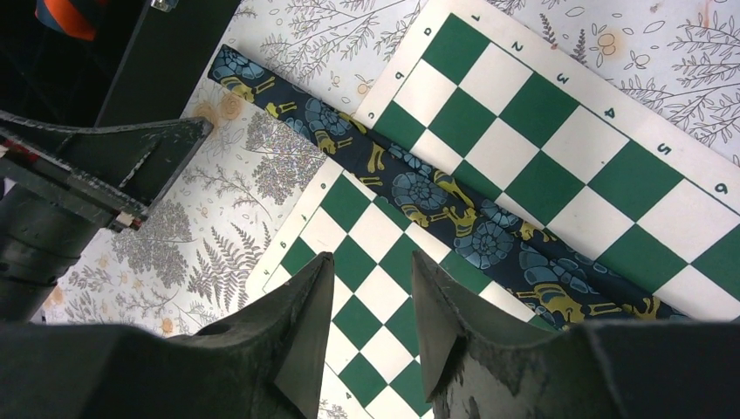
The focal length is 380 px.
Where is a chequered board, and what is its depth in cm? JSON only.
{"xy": [486, 102], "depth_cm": 26.7}
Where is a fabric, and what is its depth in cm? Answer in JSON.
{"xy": [68, 21], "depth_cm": 35.5}
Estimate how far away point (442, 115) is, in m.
0.282
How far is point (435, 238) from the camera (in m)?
0.293
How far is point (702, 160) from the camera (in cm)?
21.8
